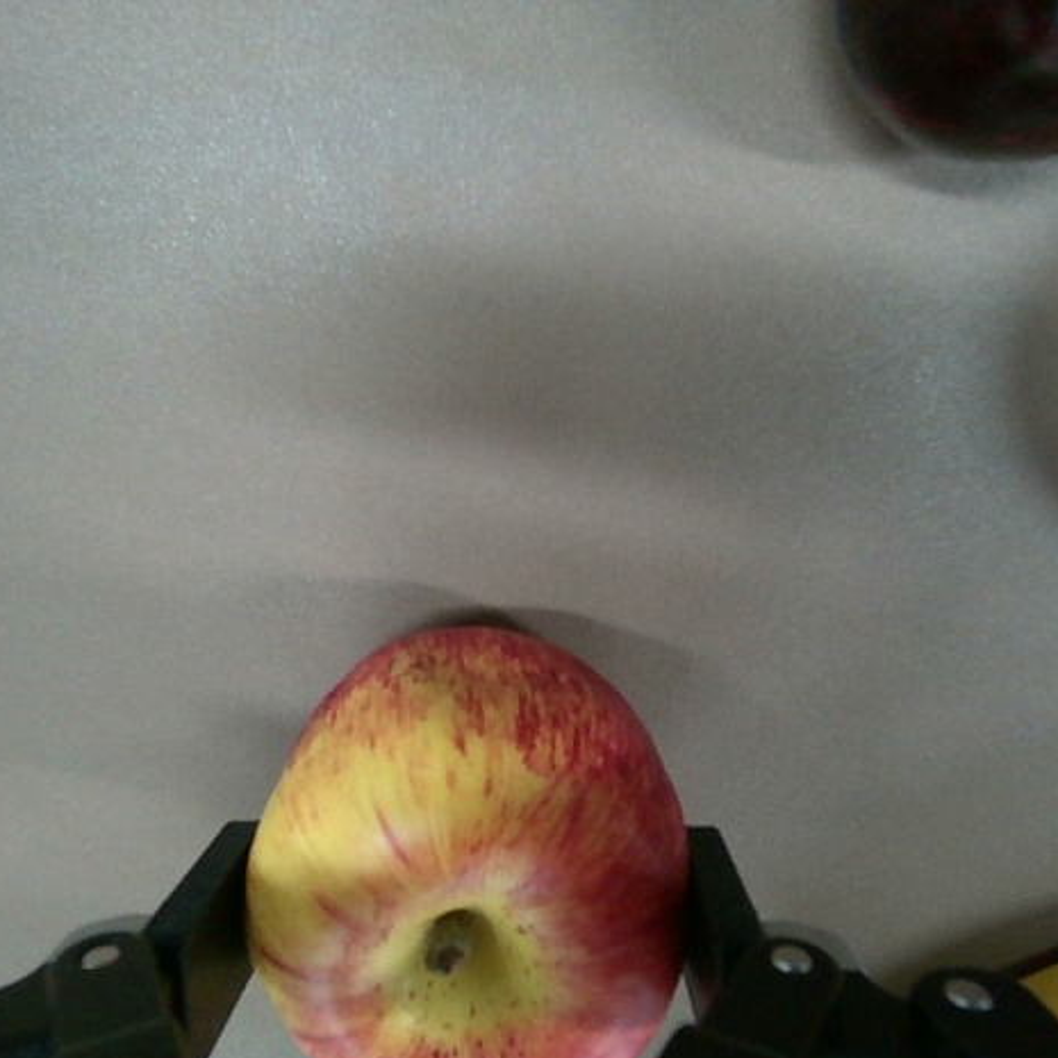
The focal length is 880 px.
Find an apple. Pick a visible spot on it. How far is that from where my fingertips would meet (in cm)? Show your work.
Where the fingertips would meet: at (470, 889), depth ≈ 16.4 cm
Apple: at (469, 865), depth ≈ 12.4 cm
Ahead = object depth - fingertip depth = 12.4 - 16.4 = -4.0 cm
Right of the fingertips ≈ 0.2 cm
Down from the fingertips ≈ -1.9 cm
Distance = √(ahead² + right² + down²) = √((-4.0)² + 0.2² + (-1.9)²) = 4.4 cm
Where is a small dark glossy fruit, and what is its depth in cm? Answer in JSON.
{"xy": [977, 78], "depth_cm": 11.7}
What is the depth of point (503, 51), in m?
0.149
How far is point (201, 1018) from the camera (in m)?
0.126
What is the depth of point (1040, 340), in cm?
16.0
